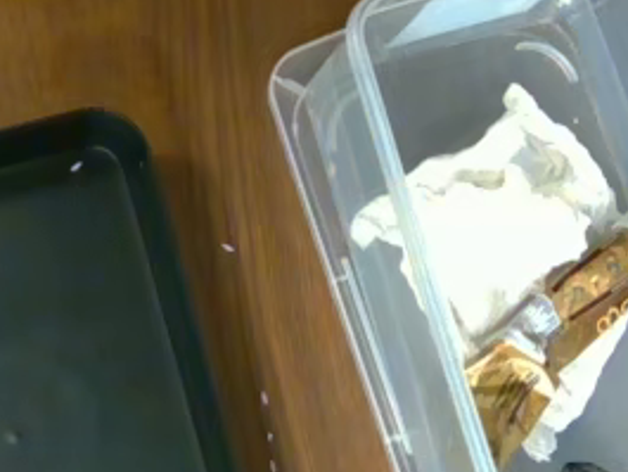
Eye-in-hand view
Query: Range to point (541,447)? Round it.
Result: 40cm
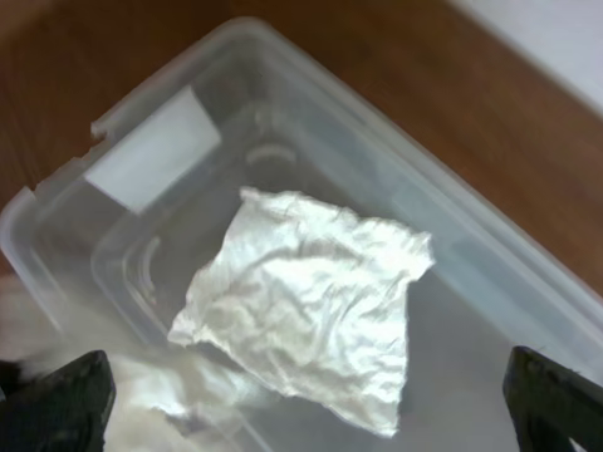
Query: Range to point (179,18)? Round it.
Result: 38cm
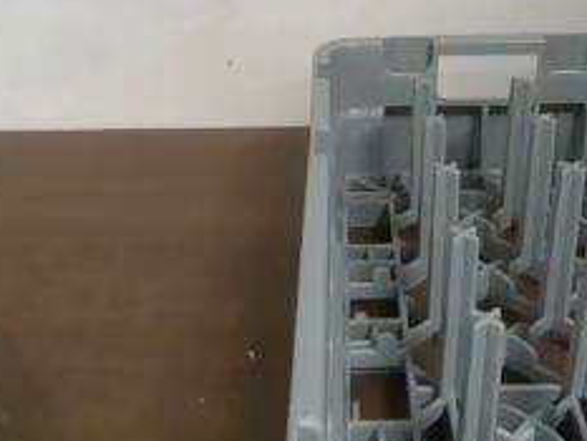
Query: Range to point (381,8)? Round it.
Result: 58cm
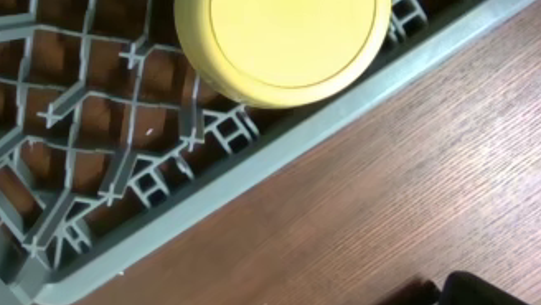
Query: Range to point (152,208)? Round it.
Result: 36cm
